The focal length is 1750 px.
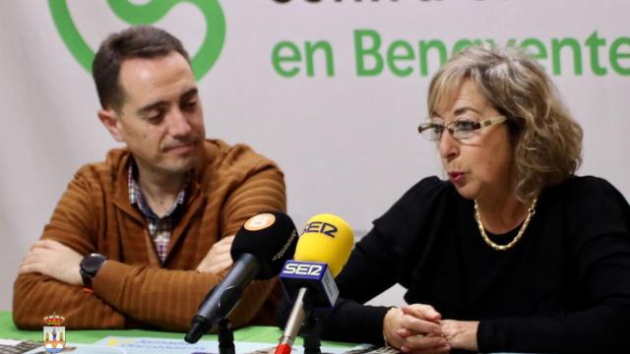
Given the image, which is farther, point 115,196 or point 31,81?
point 31,81

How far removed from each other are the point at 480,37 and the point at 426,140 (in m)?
0.53

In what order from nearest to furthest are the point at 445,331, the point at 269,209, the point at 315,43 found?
1. the point at 445,331
2. the point at 269,209
3. the point at 315,43

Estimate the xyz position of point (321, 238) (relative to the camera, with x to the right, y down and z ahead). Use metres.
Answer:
(0.01, 0.12, 3.46)

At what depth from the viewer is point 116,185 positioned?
6377mm

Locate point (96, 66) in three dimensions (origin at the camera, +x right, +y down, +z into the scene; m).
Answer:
(-0.82, -0.42, 6.59)

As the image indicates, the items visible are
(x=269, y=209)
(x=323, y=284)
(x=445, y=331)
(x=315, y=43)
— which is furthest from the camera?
(x=315, y=43)

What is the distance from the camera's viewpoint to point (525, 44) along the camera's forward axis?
22.3ft

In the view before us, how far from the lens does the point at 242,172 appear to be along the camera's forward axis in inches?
246

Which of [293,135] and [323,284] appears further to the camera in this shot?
[293,135]

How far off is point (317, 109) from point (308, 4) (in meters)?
0.44

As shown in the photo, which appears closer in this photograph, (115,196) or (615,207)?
(615,207)

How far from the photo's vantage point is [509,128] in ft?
17.1

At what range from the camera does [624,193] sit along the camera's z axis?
270 inches

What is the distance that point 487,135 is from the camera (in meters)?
5.16

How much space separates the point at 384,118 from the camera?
23.6ft

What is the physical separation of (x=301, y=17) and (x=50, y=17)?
4.08 ft

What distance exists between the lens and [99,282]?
573cm

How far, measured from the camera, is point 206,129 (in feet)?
24.8

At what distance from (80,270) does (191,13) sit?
2026mm

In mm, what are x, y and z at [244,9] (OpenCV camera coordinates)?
(-300, -716, 7445)

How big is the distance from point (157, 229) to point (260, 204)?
463 millimetres

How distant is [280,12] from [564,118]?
2310mm
